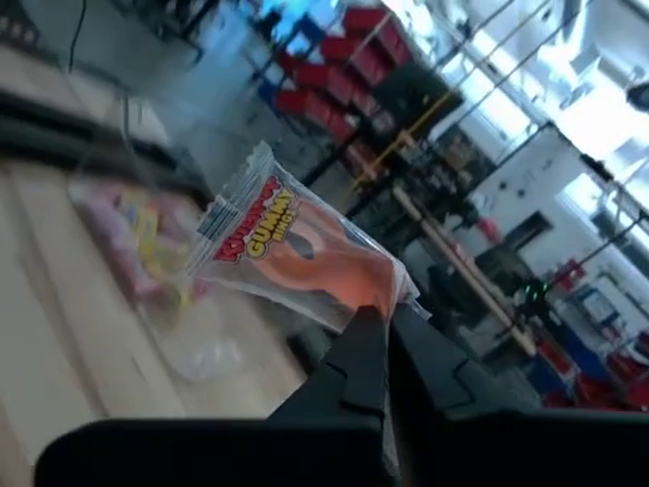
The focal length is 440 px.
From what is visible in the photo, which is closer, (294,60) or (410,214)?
(410,214)

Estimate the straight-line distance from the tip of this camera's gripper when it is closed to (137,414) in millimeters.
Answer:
252

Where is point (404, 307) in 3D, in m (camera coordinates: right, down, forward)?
(0.018, 0.015, 0.101)

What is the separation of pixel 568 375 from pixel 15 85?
11.614 feet

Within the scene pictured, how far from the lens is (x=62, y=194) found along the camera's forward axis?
389mm

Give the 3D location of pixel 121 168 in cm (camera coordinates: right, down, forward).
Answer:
(-21.3, -7.8, 46.1)

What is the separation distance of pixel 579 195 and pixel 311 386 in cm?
402.4

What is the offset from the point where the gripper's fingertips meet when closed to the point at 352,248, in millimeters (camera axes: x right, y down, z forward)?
(-5, -18, 5)

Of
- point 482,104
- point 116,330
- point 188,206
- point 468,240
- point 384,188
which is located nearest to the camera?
point 116,330

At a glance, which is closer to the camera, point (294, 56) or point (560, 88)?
point (560, 88)

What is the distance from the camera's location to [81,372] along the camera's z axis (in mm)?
286

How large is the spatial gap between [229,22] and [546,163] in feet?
10.52

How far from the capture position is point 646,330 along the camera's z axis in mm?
3252

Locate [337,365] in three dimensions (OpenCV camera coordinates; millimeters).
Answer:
(2, 20, 72)

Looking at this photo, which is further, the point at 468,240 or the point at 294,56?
the point at 294,56

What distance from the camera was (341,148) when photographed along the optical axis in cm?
350.6

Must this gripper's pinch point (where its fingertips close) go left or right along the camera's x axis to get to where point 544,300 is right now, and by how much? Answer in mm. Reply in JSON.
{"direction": "right", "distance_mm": 1423}

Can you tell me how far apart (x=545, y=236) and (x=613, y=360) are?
1.06 m

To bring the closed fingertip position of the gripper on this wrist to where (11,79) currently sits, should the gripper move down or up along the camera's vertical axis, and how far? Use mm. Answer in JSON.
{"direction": "up", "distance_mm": 183}

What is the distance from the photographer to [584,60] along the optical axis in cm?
351.1

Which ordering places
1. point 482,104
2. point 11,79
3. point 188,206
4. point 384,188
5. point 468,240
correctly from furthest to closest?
point 482,104
point 468,240
point 384,188
point 188,206
point 11,79

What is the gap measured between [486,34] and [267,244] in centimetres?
428.4

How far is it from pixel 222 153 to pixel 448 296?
1911 millimetres

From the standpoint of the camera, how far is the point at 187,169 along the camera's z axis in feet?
1.88

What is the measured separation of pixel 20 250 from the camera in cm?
31.4

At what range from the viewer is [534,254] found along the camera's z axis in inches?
143.46

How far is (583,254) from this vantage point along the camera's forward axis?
3500 mm
